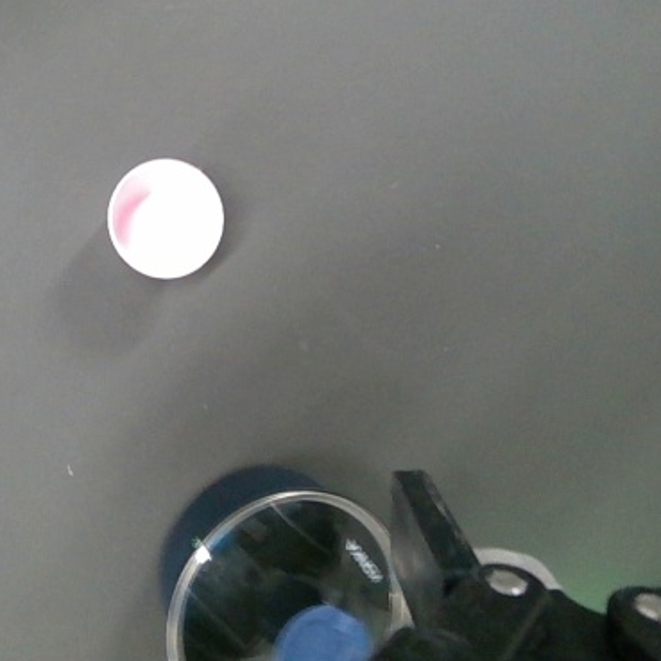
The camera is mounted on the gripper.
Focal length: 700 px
The real width of the pink cup is roughly 86 mm.
The distance from the camera to the pink cup is 501 mm.
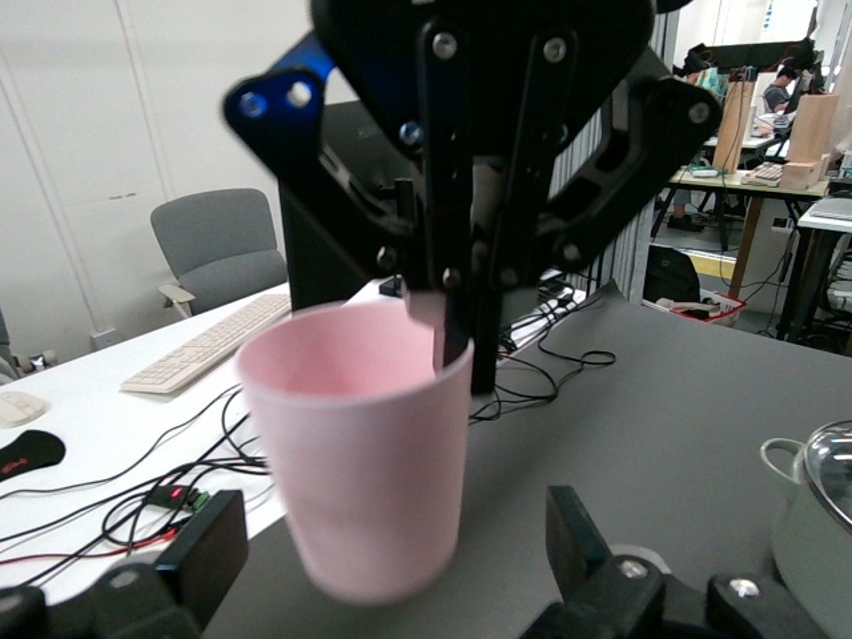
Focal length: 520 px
The real width of the cup is roughly 70 mm.
The distance from the camera to the cup is 161 mm.
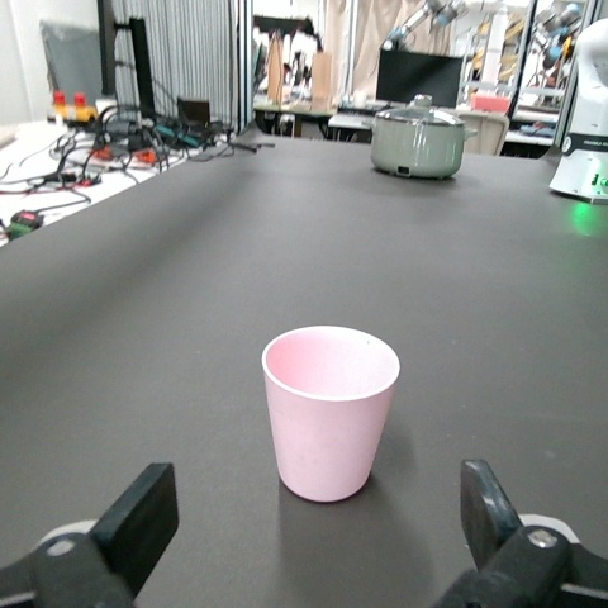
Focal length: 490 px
The distance from the camera to the cup is 249 mm.
